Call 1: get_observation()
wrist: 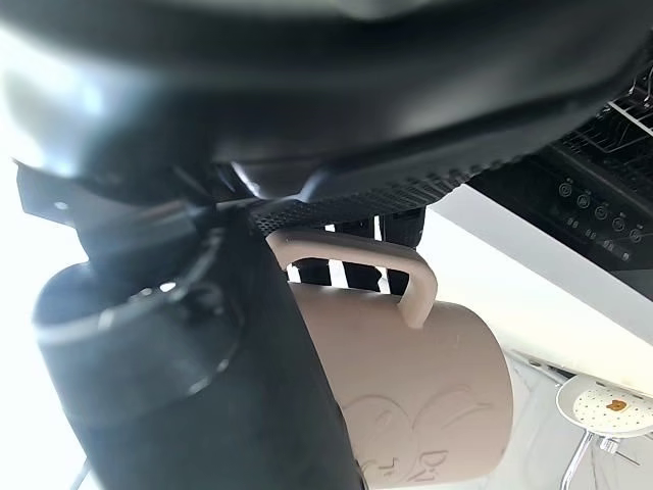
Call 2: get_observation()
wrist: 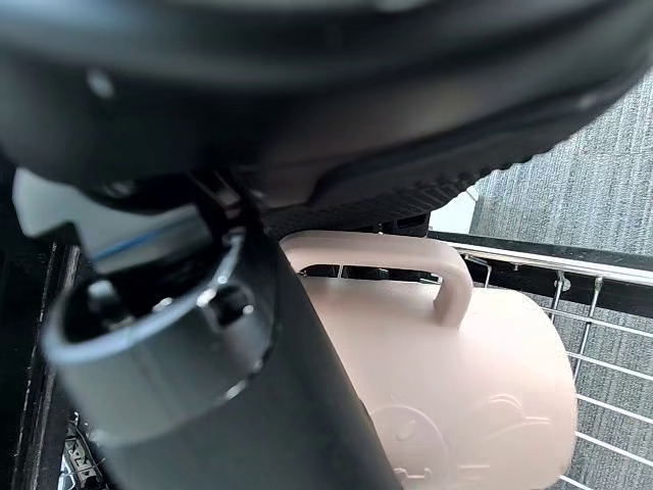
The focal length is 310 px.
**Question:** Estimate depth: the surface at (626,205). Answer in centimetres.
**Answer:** 53.4 cm from the camera.

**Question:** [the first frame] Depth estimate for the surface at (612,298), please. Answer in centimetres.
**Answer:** Looks like 30.8 cm.

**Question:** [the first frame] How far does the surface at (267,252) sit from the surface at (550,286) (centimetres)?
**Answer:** Straight line: 33.4 cm.

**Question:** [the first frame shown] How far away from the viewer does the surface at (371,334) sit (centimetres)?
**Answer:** 10.9 cm or so.

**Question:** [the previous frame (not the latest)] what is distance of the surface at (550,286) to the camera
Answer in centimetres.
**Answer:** That's 30.4 cm.

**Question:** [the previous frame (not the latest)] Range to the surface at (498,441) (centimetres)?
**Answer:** The surface at (498,441) sits about 12.0 cm away.

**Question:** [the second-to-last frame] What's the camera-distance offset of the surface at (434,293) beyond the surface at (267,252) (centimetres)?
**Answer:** Roughly 4.6 cm.

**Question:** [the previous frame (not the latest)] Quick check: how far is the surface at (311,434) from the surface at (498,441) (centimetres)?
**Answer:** Close to 9.4 cm.

